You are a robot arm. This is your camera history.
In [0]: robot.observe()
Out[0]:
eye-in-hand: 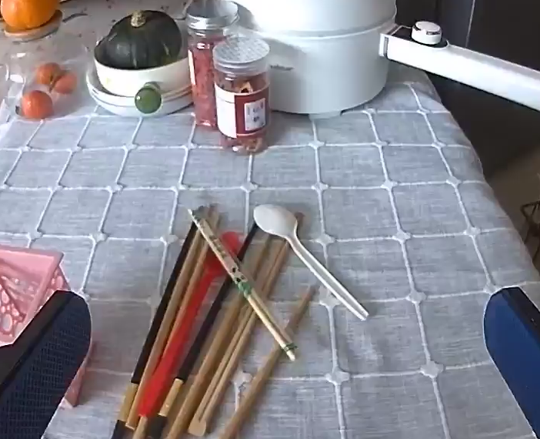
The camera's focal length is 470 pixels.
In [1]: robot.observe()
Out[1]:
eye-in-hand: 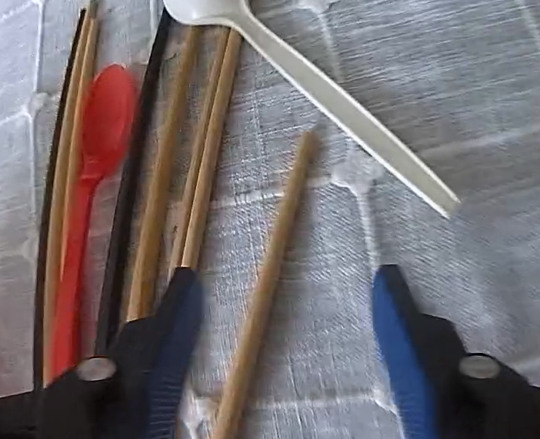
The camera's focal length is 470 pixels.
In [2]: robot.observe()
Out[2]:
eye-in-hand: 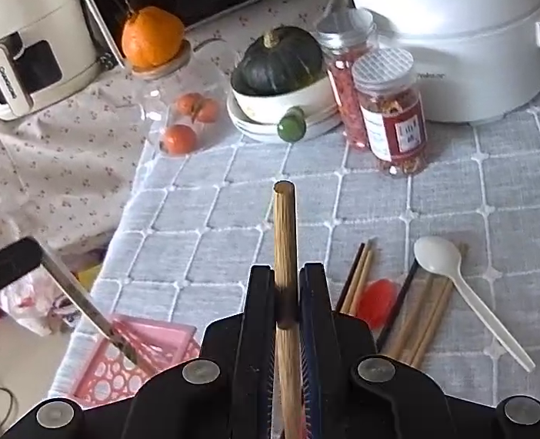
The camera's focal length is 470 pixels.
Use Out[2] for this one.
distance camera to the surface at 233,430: 7.2 centimeters
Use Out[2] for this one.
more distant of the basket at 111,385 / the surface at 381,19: The surface at 381,19
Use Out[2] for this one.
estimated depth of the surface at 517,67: 41.2 centimeters
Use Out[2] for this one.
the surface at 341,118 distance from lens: 53.5 centimeters
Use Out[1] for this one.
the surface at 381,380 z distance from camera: 13.6 centimeters
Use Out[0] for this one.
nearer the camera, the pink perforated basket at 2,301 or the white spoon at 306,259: The pink perforated basket
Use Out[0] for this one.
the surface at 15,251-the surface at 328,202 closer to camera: The surface at 15,251
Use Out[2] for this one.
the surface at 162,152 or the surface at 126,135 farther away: The surface at 126,135
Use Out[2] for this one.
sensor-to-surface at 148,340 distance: 32.8 centimeters
